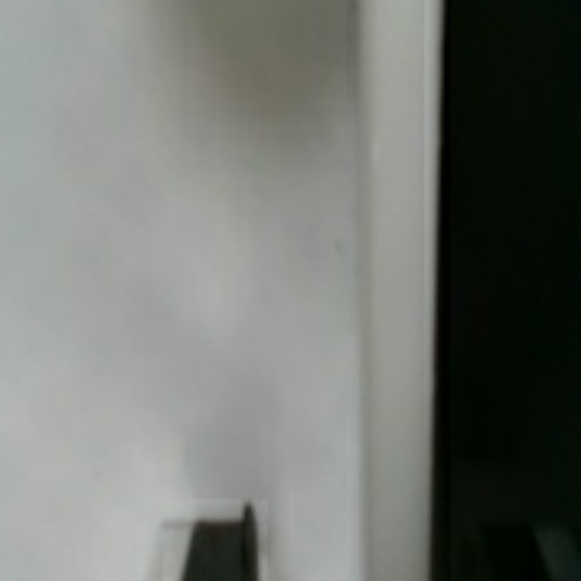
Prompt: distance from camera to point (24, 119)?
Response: ~8.2cm.

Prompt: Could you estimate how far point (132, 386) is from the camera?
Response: ~9.0cm.

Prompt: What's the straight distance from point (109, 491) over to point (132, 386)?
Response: ~1.2cm.

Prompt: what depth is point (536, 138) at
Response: ~8.1cm.

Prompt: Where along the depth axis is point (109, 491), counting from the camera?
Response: ~9.4cm.

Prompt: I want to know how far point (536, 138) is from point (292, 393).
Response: ~4.7cm.

